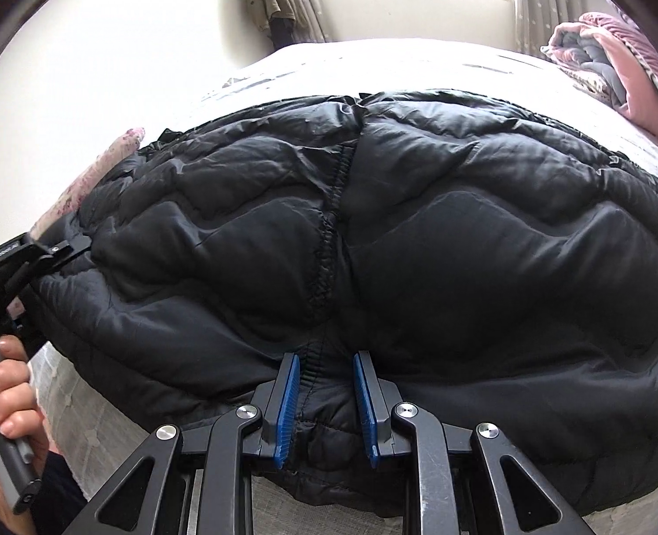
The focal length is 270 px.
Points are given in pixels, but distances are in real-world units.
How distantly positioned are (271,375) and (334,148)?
0.423ft

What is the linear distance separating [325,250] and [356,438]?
87 mm

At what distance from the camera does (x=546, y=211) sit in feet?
0.308

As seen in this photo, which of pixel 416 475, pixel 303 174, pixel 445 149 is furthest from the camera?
pixel 303 174

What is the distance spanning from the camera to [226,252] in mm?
135

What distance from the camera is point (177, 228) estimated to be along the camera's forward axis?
151 millimetres

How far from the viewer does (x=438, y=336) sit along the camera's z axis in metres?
0.099

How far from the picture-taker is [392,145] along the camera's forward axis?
0.435ft

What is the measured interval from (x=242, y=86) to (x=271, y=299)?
880 millimetres

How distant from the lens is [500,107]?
165 mm

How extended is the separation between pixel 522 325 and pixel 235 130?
0.779 ft

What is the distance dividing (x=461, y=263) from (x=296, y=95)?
522mm

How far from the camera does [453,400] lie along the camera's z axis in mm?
90

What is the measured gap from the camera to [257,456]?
0.057 meters

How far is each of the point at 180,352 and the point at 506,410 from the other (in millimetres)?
151

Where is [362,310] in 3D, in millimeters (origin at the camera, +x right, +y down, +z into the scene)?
(15, 19, 117)

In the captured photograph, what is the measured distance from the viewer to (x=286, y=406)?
78 mm

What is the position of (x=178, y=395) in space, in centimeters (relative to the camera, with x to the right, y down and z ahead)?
(-7.7, 6.4, 10.9)

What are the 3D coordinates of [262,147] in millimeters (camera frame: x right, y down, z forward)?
(-44, -82, 163)

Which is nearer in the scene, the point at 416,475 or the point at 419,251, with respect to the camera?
the point at 416,475

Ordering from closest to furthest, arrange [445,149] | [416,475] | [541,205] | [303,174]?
[416,475], [541,205], [445,149], [303,174]

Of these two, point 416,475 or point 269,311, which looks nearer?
point 416,475

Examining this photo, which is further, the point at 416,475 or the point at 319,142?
the point at 319,142
